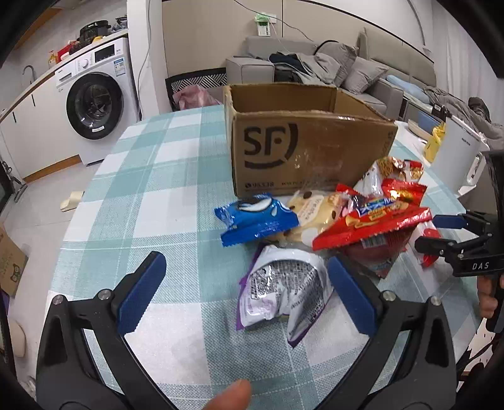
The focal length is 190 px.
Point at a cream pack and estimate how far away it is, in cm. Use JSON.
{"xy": [310, 211], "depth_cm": 22.2}
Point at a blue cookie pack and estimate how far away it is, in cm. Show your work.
Pixel: (257, 219)
Endpoints: (226, 226), (289, 208)
Size in the image = sqrt((289 - 226)**2 + (226 - 208)**2) = 66 px
Actual size ~ 7.0 cm
Depth = focal length * actual size / size in the image = 190 * 7.0 / 66 = 20.2 cm
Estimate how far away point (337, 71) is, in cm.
137.9
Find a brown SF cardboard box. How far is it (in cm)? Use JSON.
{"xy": [312, 142], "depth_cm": 22.3}
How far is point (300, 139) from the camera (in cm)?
21.9
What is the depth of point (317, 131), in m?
0.213
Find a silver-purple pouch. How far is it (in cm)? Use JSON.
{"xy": [283, 287], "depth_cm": 14.6}
